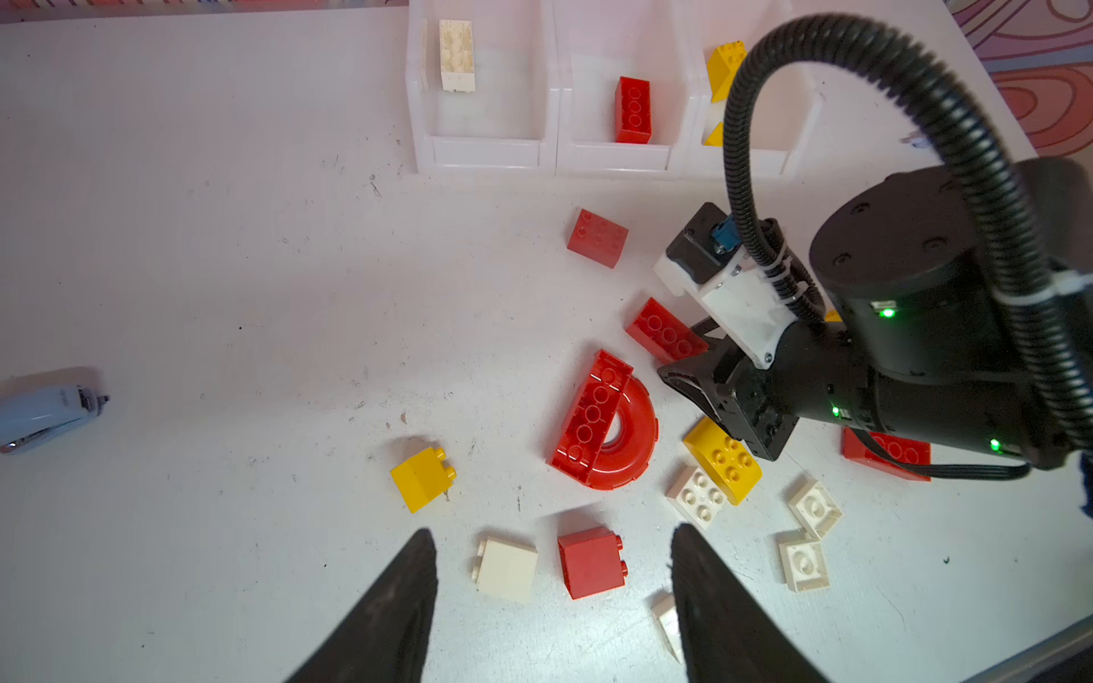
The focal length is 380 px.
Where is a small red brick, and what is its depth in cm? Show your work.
Position in the image: (592, 562)
Endpoints: (562, 569), (620, 555)
Apparent size = √((620 − 562)² + (569 − 555)²) = 60 px
Real size ≈ 4.1 cm
Depth = focal length × real size ÷ apparent size = 380 × 4.1 ÷ 60 = 26.0 cm
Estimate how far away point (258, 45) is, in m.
0.375
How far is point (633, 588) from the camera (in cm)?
29.2
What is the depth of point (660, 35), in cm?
37.4
